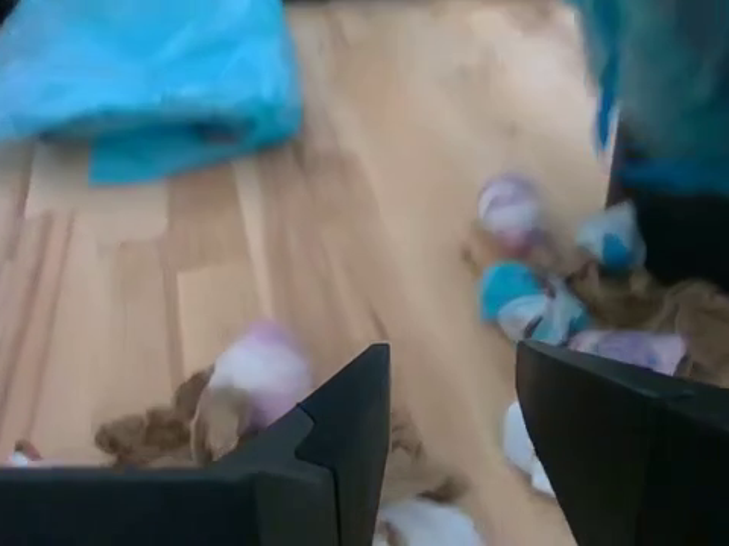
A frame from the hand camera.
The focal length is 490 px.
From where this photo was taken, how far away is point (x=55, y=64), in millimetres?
~375 mm
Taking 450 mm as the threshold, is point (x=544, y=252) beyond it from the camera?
no
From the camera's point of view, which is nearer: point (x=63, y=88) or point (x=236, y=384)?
point (x=236, y=384)
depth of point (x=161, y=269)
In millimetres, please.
~300 mm
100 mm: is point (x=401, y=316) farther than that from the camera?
yes
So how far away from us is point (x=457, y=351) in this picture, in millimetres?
~263 mm
